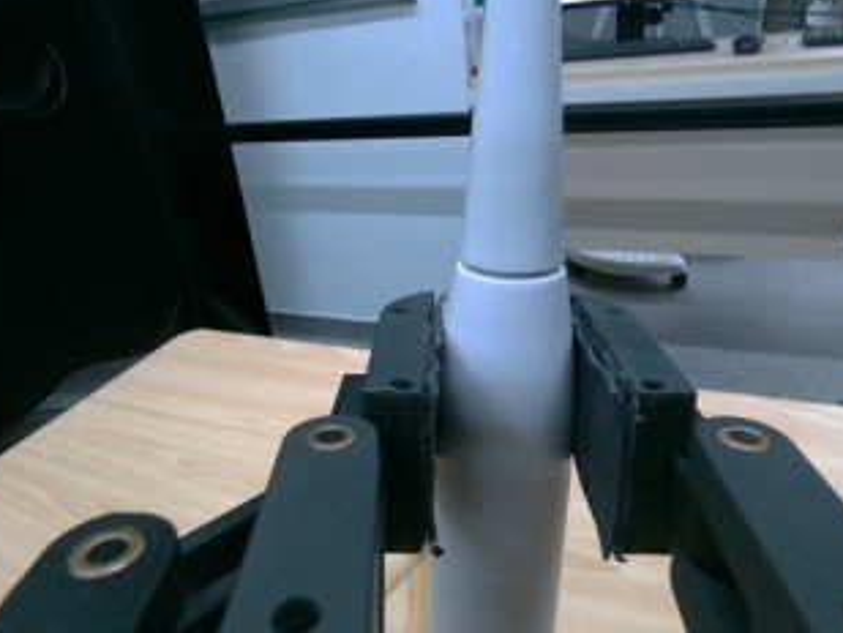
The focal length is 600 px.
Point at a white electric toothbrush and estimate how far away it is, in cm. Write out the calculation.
Location: (503, 435)
Edges: (448, 303), (568, 309)
Size in the image = √((568 − 448)² + (309 − 303)²) = 120 px
Actual size ≈ 1.8 cm
Distance = focal length × actual size / size in the image = 600 × 1.8 / 120 = 9.0 cm
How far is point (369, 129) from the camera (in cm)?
116.1
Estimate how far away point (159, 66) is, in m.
1.27
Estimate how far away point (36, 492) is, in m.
0.44
